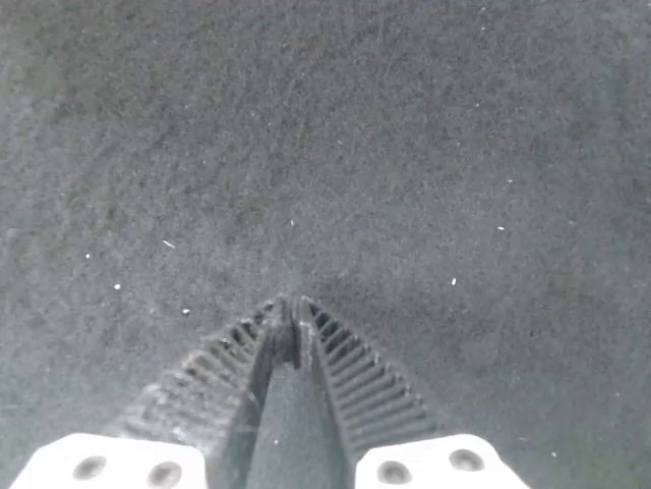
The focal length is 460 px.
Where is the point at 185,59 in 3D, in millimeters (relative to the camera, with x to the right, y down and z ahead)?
(-43, -57, 148)

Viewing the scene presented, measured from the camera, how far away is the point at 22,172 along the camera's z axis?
14.8 cm

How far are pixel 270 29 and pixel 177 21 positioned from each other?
30 millimetres

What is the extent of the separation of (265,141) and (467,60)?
0.220 ft

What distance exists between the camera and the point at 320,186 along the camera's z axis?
0.142 metres

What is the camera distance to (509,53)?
0.469ft

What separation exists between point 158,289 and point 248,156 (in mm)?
50

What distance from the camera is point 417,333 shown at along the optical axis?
138 millimetres

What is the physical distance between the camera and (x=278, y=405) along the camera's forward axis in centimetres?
13.6

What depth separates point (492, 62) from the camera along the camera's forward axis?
0.143 meters

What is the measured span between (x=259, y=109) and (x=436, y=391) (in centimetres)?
10.1

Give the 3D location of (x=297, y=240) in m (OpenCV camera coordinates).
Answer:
(-0.007, 0.001, 0.142)

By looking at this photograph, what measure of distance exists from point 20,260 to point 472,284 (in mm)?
140

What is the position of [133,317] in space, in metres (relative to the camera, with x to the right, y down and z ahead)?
(-0.057, 0.024, 0.142)

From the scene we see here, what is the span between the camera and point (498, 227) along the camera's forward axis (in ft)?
0.456

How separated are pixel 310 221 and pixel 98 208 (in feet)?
0.220

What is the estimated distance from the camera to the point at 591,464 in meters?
0.132

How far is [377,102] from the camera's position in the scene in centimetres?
14.4
